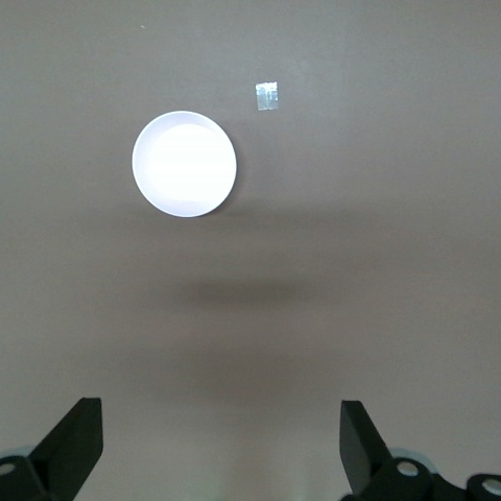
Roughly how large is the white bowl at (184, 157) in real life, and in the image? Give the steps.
Physical size ≈ 12.5 cm
Edges: (184, 111), (184, 216)
Apparent size = 216 − 111 = 105 px
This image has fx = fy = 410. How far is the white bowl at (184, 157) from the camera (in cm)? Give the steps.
Depth = focal length × physical size / apparent size = 410 × 12.5 / 105 = 48.8 cm
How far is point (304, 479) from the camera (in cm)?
61.8
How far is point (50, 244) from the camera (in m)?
0.53
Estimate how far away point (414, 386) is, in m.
0.57
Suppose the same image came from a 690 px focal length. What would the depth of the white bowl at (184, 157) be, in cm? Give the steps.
Depth = focal length × physical size / apparent size = 690 × 12.5 / 105 = 82.1 cm
